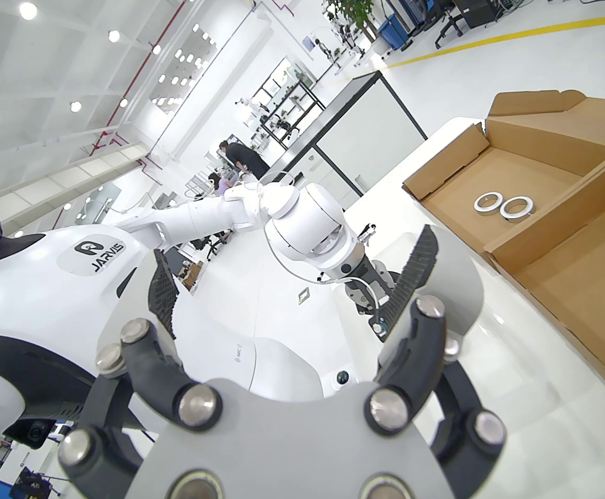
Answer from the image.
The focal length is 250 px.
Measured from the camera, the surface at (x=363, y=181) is 111.2cm away.
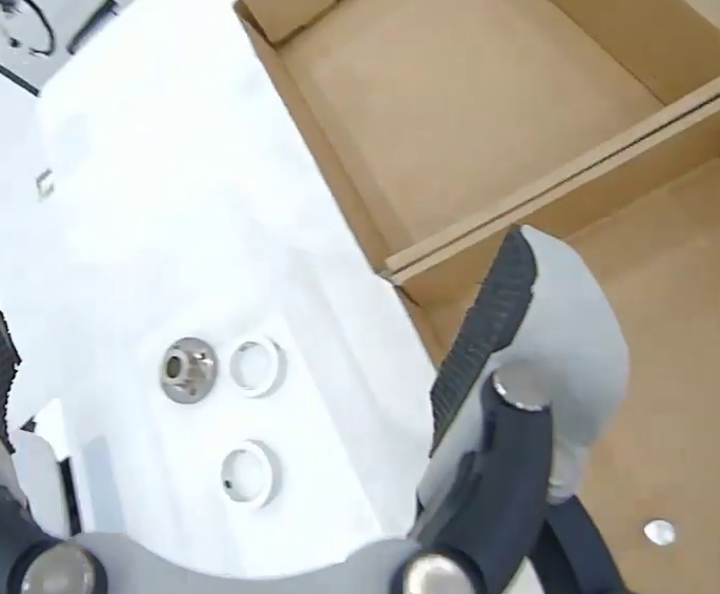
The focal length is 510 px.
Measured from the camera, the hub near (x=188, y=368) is 40.0cm away.
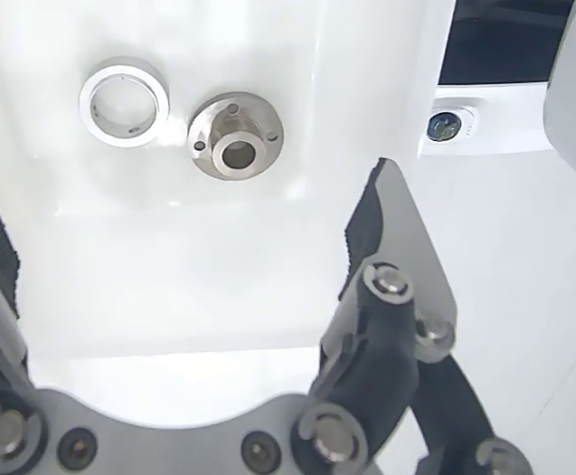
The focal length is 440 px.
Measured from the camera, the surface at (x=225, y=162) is 23.9cm away.
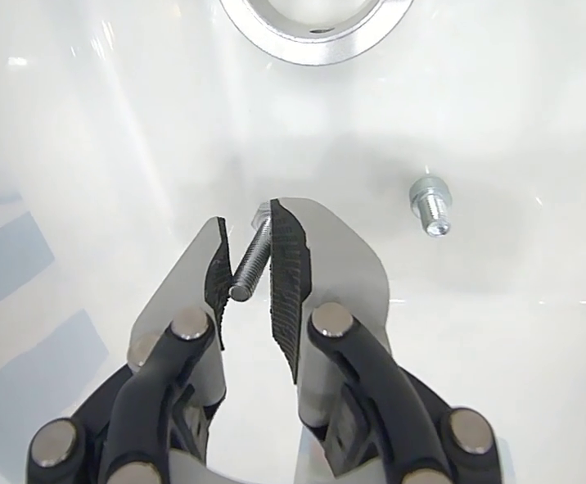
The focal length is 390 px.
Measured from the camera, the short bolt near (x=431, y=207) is 11.8cm away.
